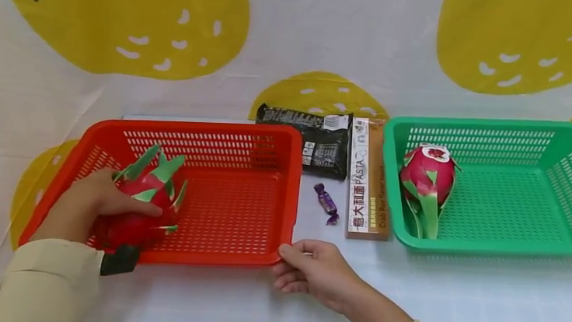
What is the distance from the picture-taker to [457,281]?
51.2 centimetres

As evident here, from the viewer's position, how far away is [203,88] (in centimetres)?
73.3

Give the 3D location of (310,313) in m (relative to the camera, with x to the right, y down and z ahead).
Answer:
(0.036, 0.244, 0.503)

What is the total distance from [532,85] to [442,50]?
191 mm

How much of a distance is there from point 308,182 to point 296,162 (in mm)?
116

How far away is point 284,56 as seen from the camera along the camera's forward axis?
25.72 inches

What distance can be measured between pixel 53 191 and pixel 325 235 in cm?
40.2

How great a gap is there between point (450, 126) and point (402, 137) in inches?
3.47

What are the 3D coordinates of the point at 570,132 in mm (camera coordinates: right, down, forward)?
(487, -57, 568)

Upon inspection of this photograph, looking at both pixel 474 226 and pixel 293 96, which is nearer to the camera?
pixel 474 226

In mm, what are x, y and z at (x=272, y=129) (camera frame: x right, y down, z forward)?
(-22, -60, 627)

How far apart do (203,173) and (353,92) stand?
32.8 centimetres

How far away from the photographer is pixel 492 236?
0.549m

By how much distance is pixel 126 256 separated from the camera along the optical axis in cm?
43.6

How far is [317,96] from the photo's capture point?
2.334 ft

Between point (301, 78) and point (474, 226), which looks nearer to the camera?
point (474, 226)

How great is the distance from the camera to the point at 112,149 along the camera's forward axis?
64.8 centimetres

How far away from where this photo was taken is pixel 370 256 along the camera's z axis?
550 millimetres

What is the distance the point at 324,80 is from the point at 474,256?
1.410 feet

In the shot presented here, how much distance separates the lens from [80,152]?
1.971ft

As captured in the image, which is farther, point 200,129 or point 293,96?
point 293,96
